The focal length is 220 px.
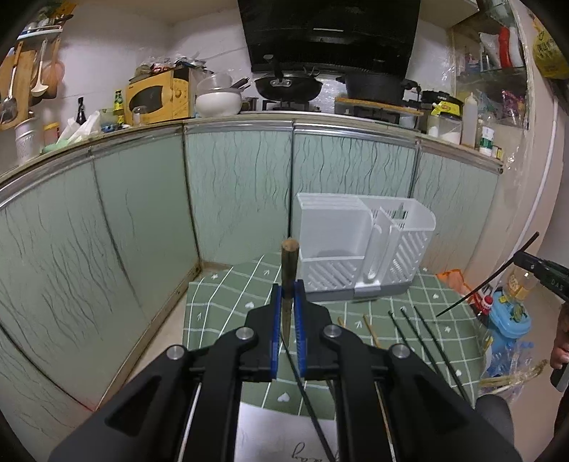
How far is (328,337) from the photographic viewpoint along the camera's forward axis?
0.072 meters

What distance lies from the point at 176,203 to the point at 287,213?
1.514ft

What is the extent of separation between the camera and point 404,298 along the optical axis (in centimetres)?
39.8

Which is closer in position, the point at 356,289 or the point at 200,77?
the point at 356,289

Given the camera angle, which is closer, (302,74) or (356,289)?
(356,289)

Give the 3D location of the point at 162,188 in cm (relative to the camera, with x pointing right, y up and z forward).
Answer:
(-45.7, 16.4, 73.0)

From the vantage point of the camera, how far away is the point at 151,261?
2.328 feet

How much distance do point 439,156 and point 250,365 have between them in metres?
0.855

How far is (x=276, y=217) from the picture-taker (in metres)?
0.882

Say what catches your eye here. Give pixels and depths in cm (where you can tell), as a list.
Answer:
- brown wooden chopstick (289, 264): 9.8 cm
- white paper (285, 440)
- green checked table (227, 303): 37.3 cm
- white slotted utensil holder (361, 246): 33.5 cm

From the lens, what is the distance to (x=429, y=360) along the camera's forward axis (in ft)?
0.858

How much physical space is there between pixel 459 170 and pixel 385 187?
326 mm

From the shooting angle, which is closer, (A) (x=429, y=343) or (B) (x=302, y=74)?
(A) (x=429, y=343)

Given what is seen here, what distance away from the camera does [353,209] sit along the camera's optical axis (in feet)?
1.046

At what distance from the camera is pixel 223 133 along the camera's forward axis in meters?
0.756

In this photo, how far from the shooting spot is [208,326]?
327 millimetres

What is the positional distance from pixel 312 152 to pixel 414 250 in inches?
20.36

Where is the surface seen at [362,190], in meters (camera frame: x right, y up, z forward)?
(0.283, 0.150, 0.763)
